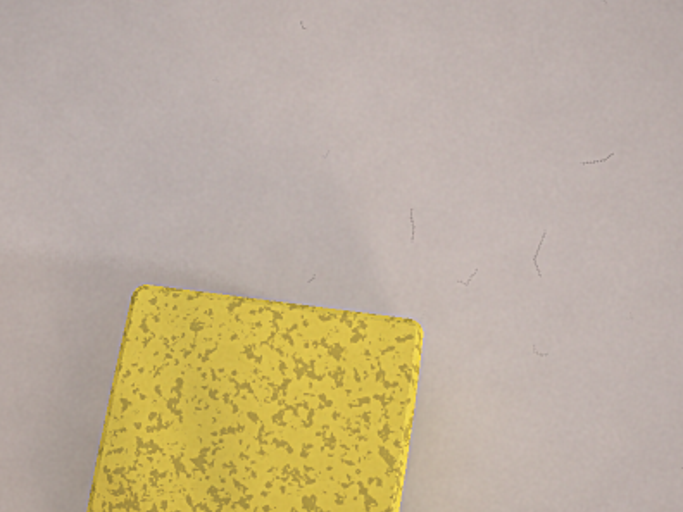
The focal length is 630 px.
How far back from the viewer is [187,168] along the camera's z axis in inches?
7.64

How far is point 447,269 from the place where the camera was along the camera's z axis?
18.2 centimetres

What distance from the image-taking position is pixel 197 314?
145 mm

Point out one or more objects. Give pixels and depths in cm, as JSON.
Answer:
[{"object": "sponge", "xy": [249, 452], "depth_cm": 13.4}]

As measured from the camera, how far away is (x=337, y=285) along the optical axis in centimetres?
18.0

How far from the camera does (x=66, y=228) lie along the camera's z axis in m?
0.188

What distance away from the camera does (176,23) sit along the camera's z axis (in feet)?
0.709

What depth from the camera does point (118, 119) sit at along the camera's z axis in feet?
0.661

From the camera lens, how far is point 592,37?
0.212 metres
